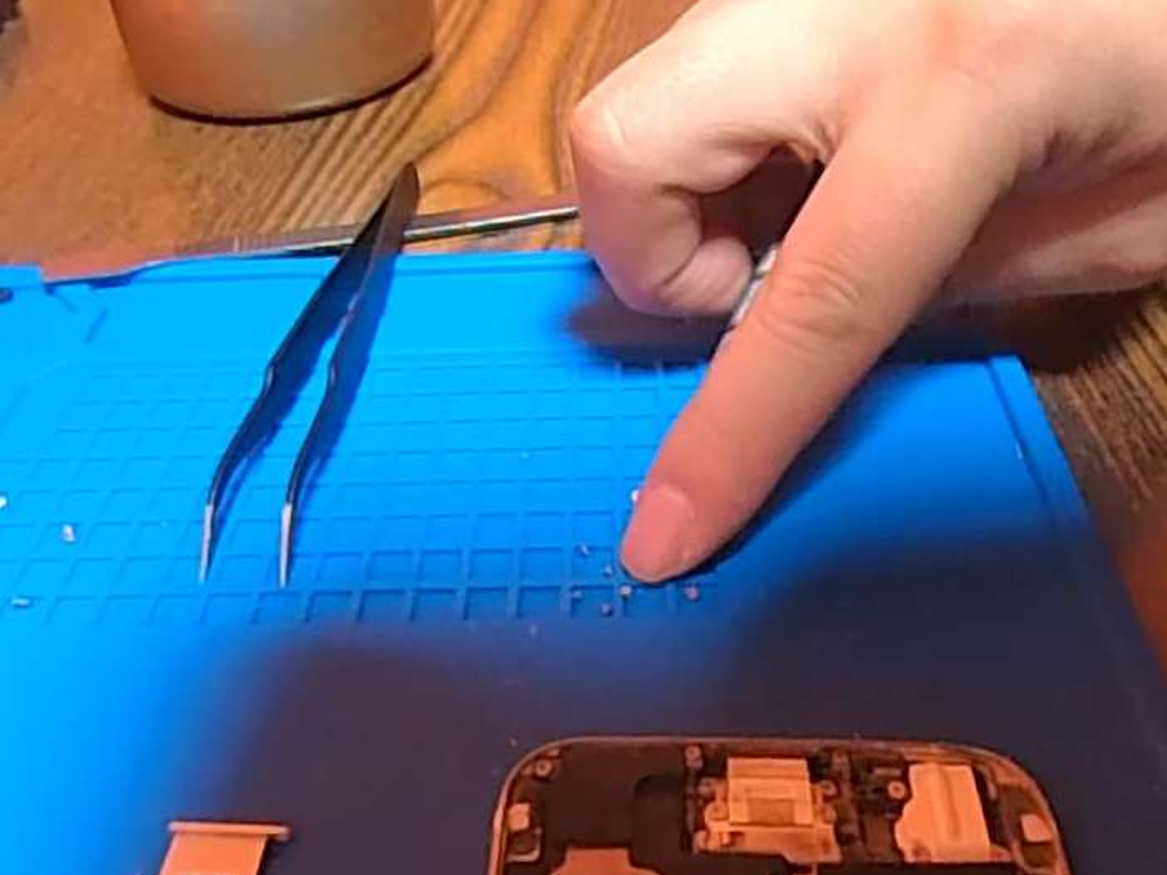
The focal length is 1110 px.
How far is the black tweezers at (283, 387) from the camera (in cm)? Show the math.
Edges: (418, 177), (280, 562)
True span across the line of sight ≈ 8.1 cm
Span in the image = √((418 − 280)² + (562 − 177)²) = 409 px
Depth = focal length × true span / span in the image = 1110 × 8.1 / 409 = 22.0 cm
